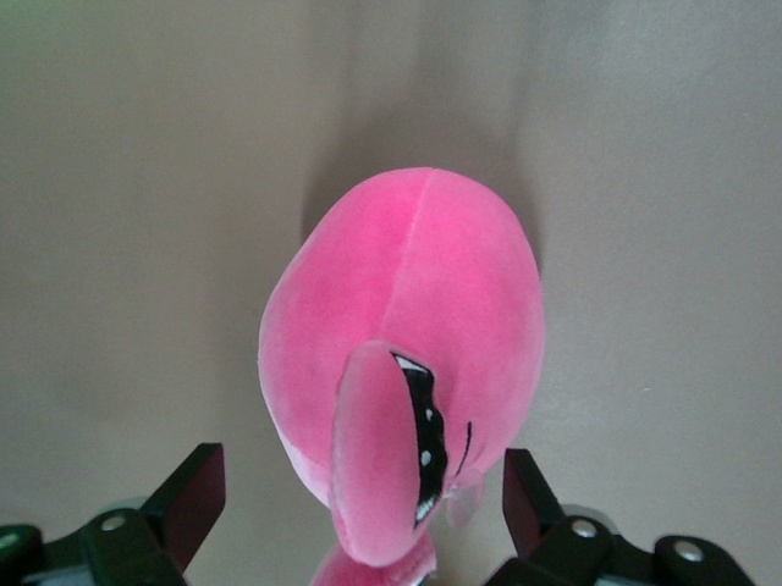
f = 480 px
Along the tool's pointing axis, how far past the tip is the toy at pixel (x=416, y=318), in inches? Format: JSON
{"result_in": 0.3}
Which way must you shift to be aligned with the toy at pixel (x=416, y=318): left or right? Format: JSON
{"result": "right"}
